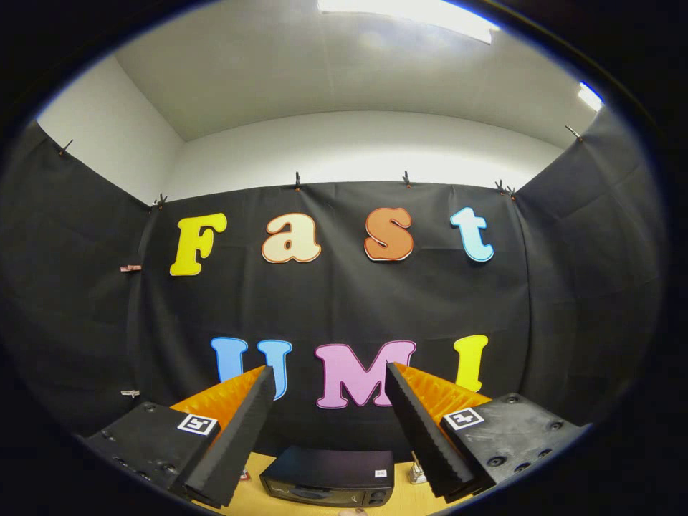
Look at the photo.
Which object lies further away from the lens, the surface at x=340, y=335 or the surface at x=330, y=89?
surface at x=330, y=89

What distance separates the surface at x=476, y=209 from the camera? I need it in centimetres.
89

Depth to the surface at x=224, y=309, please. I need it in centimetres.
77

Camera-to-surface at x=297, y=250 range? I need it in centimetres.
84

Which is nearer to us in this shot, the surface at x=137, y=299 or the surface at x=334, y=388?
surface at x=334, y=388

